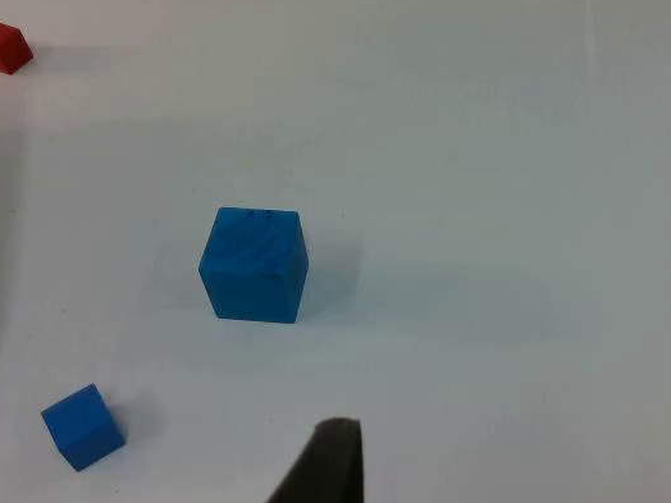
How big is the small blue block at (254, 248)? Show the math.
True size ≈ 6.6 cm
Edges: (250, 319), (257, 210)
Size in pixels = √((257 − 250)² + (319 − 210)²) = 109 px
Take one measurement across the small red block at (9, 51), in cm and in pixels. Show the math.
True size ≈ 3.7 cm
Edges: (9, 26), (9, 73)
Size in pixels = 73 − 26 = 47 px
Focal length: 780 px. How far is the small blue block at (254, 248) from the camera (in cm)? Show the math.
Distance = focal length × true size / size in pixels = 780 × 6.6 / 109 = 47.2 cm
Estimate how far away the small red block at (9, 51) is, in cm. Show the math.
Distance = focal length × true size / size in pixels = 780 × 3.7 / 47 = 61.4 cm
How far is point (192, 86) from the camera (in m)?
0.626
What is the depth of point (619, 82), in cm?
60.6
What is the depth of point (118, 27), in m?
0.684
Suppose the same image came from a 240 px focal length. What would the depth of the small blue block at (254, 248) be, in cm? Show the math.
Distance = focal length × true size / size in pixels = 240 × 6.6 / 109 = 14.5 cm
